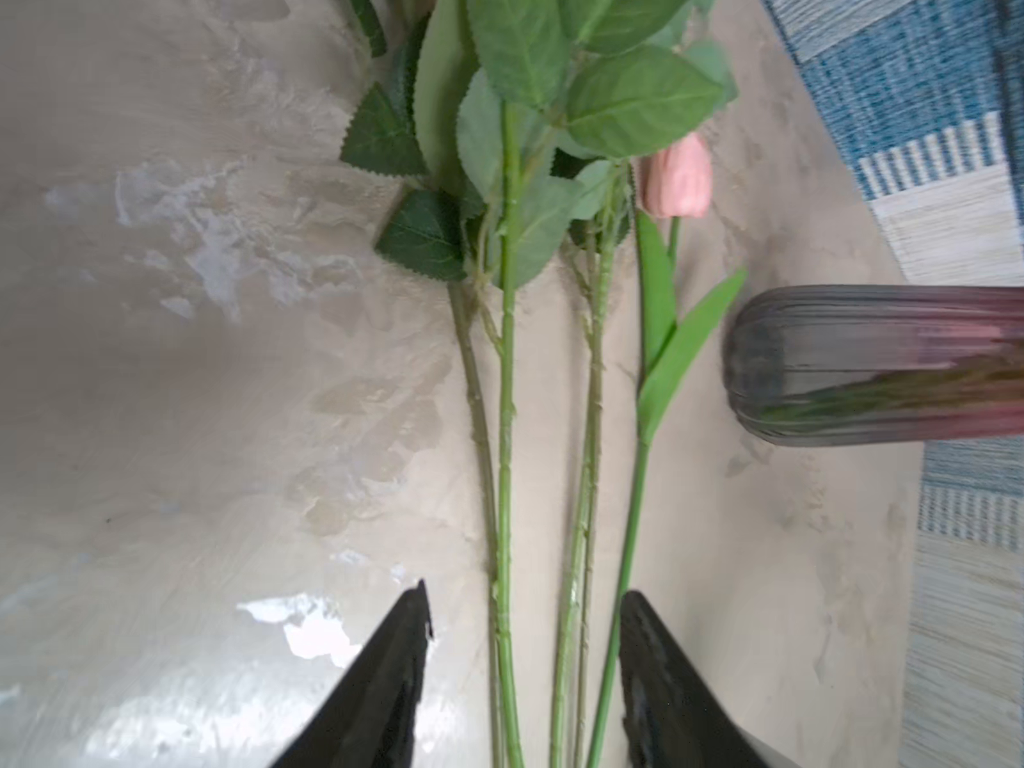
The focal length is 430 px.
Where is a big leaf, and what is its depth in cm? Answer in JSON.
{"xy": [640, 97], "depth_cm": 14.3}
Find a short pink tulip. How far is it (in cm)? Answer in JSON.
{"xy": [674, 185], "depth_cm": 22.4}
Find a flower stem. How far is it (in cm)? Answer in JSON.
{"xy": [512, 180], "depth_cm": 15.2}
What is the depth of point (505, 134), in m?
0.151
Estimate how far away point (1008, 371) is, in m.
0.202
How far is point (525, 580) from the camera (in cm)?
19.3
